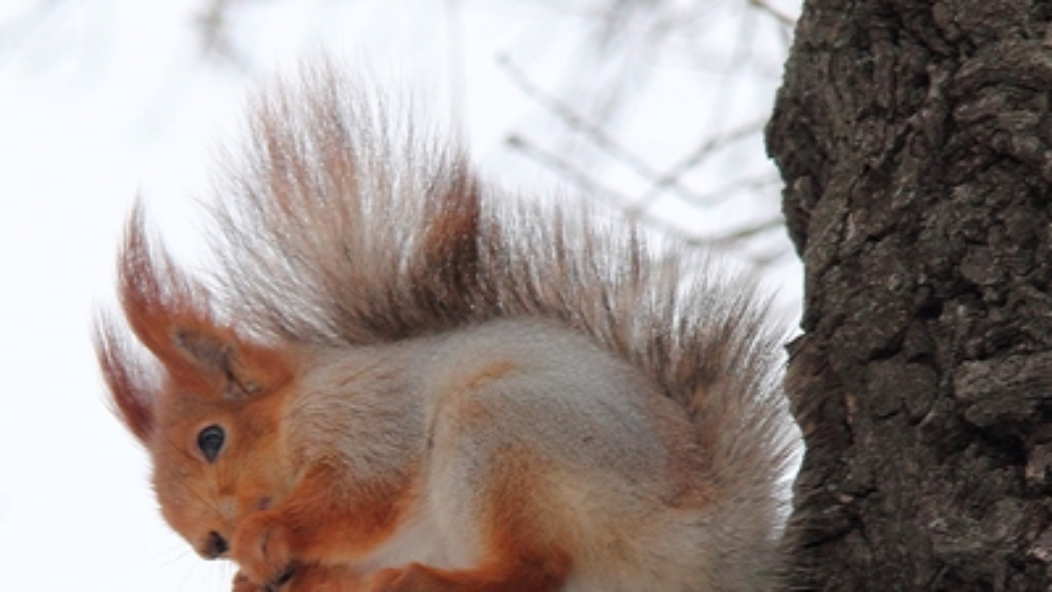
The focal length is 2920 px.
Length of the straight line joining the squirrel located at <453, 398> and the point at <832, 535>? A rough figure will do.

11 cm

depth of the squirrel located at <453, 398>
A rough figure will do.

72 cm

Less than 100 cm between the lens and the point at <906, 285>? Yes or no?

Yes

